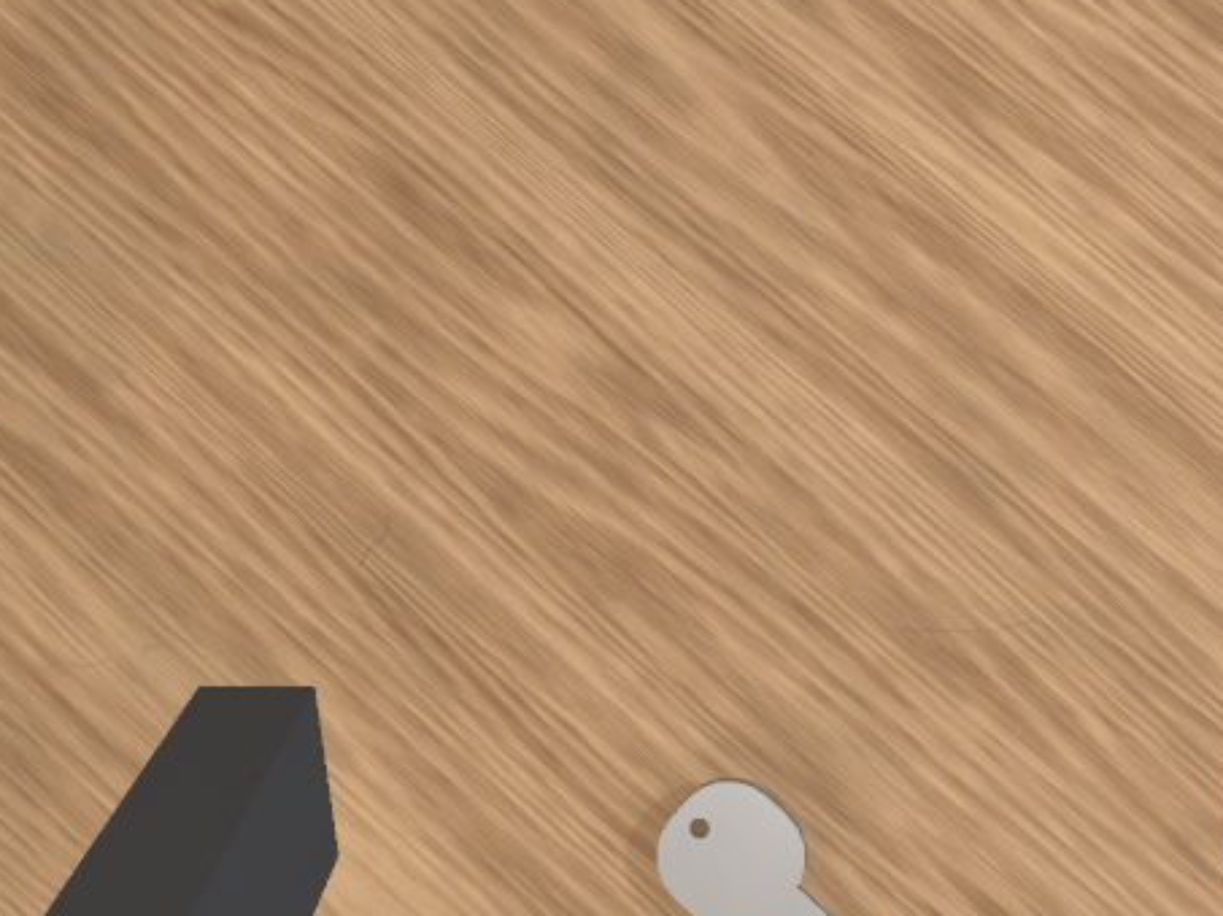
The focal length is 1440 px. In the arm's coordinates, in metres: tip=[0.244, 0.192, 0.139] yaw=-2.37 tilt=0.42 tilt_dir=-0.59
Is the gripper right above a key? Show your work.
Key: pixel (765, 884)
Spot straight below the gripper: (851, 606)
Gap right in the image ≈ -0.017 m
Gap up in the image ≈ -0.053 m
Image right, in the arm's axes = (cos(yaw), sin(yaw)) = (cos(-2.37), sin(-2.37)) = (-0.717, -0.697)
Image up, in the arm's axes = (-sin(yaw), cos(yaw)) = (0.697, -0.717)
Move = gap right · image right + gap up · image up = -0.017 · (-0.717, -0.697) + (-0.053) · (0.697, -0.717) = (-0.025, 0.050) m
New position = tip + move = (0.244, 0.192) + (-0.025, 0.050) = (0.219, 0.242) m
Length of the move = √((-0.025)² + 0.050²) = 0.056 m
Lined up (within 0.02 m)? 0.056 ≥ 0.02, so no
